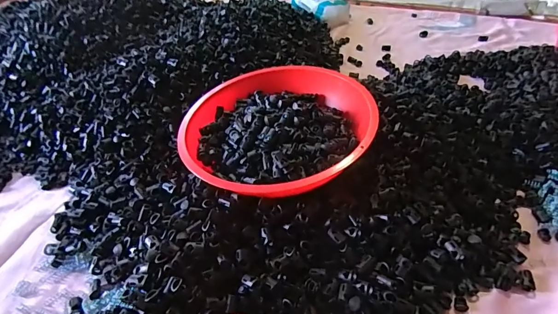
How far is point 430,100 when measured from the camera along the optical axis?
50.1 centimetres

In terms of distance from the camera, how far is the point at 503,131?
1.603 ft

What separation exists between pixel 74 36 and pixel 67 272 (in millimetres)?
475

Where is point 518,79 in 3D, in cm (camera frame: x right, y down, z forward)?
(43.8, -14.1, 63.9)

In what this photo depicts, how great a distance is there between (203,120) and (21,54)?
424 millimetres

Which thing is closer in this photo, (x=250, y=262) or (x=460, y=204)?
(x=250, y=262)

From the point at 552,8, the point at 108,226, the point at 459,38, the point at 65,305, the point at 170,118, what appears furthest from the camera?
the point at 552,8

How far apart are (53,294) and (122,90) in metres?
0.302

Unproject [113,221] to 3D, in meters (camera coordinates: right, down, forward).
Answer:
(-0.197, 0.076, 0.415)

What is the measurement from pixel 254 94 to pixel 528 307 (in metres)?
0.415

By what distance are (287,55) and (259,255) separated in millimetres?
392

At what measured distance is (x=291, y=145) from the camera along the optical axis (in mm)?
424

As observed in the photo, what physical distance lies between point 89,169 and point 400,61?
62.1 centimetres

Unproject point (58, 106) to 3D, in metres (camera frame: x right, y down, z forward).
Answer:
(-0.362, -0.084, 0.573)

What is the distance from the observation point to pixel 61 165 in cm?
52.5

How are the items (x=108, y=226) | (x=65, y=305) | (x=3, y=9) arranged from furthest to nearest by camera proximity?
(x=3, y=9), (x=108, y=226), (x=65, y=305)

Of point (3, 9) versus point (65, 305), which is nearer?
point (65, 305)

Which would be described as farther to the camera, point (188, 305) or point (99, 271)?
point (99, 271)

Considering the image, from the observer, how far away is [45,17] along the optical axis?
699 millimetres

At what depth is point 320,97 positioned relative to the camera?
532 millimetres

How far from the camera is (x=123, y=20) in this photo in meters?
0.698

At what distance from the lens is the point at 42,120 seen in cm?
56.5

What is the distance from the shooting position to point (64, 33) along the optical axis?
2.205 feet
